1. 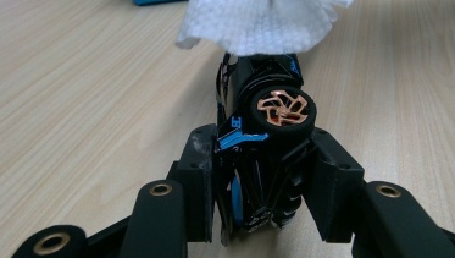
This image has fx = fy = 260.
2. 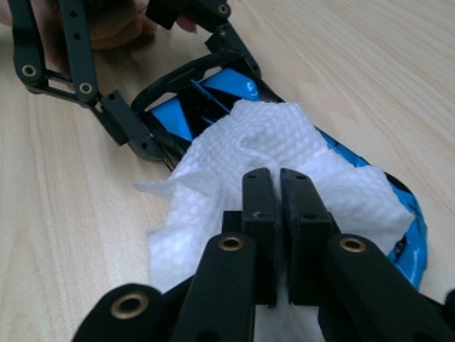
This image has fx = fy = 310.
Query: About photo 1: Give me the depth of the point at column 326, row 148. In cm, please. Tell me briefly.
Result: Somewhere near 7.7 centimeters.
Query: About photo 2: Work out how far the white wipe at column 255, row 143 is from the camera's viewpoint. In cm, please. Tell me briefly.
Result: Somewhere near 11.3 centimeters.
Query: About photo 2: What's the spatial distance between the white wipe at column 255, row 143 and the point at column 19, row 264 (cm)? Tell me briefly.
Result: ~12.4 centimeters
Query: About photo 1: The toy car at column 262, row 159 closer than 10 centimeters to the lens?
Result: Yes
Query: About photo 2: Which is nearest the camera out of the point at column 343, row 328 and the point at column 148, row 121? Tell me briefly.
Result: The point at column 343, row 328, I think.
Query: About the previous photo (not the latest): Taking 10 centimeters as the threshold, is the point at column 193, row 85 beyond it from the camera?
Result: Yes
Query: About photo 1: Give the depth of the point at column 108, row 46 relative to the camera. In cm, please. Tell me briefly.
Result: 24.3 centimeters, roughly.
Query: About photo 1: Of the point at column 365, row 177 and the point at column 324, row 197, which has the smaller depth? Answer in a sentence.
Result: The point at column 324, row 197 is closer.
